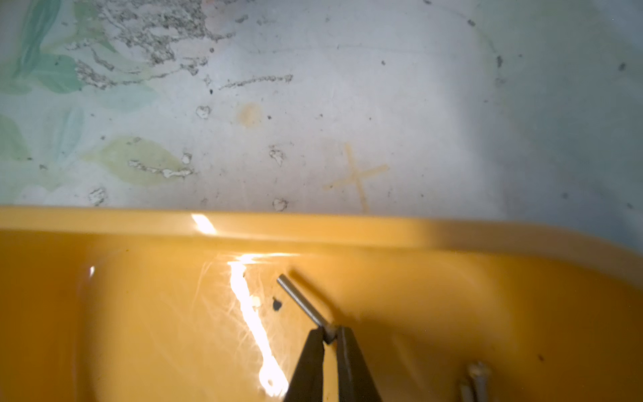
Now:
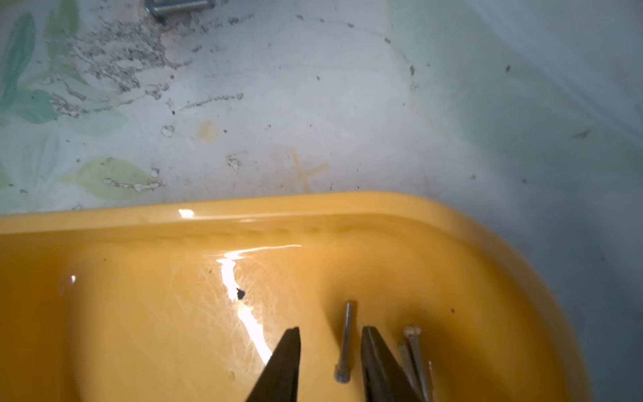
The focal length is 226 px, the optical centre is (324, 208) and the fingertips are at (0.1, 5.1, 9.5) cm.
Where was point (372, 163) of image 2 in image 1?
[441, 169]
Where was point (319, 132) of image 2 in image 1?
[380, 126]
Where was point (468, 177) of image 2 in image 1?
[558, 195]
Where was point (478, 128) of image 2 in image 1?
[576, 137]
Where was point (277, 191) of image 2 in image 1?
[325, 191]
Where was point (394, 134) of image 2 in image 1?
[471, 136]
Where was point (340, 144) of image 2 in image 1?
[404, 143]
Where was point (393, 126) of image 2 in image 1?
[470, 126]
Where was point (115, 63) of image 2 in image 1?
[148, 30]
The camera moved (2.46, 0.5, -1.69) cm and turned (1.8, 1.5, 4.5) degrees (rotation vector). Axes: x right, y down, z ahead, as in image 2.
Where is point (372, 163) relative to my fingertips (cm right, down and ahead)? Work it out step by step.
In image 1: (441, 169)
Lens distortion: small
With the camera's turn undone = (441, 169) rotated by (-1.8, -1.5, -4.5) degrees = (430, 168)
Disparity in x = 430 - 372 = 58 px
Pixels from centre = 430 - 324 = 106 px
Depth = (focal length * move right - pixels from centre * move ahead) / disparity = (226 * 2.46 - 106 * (-1.69)) / 58 = (555.96 - (-179.14)) / 58 = 735.1 / 58 = 12.7 cm
Right of the camera ~ 2.7 cm
Down from the camera ~ -2.3 cm
From the fingertips = (right, down, depth) - fingertips = (2.7, -2.3, 12.7) - (0.1, 5.1, 9.5) = (2.6, -7.4, 3.2) cm
Between the fingers? no
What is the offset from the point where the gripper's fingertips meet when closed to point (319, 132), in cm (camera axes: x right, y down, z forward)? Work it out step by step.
In image 1: (380, 126)
Lens distortion: small
With the camera's turn undone = (380, 126) rotated by (-1.8, -1.5, -4.5) degrees = (367, 131)
Disparity in x = 367 - 319 = 48 px
Pixels from centre = 367 - 324 = 43 px
Depth = (focal length * move right - pixels from centre * move ahead) / disparity = (226 * 2.46 - 43 * (-1.69)) / 48 = (555.96 - (-72.67)) / 48 = 628.63 / 48 = 13.1 cm
Right of the camera ~ -0.3 cm
Down from the camera ~ -4.1 cm
From the fingertips = (right, down, depth) - fingertips = (-0.3, -4.1, 13.1) - (0.1, 5.1, 9.5) = (-0.4, -9.2, 3.6) cm
Between the fingers? no
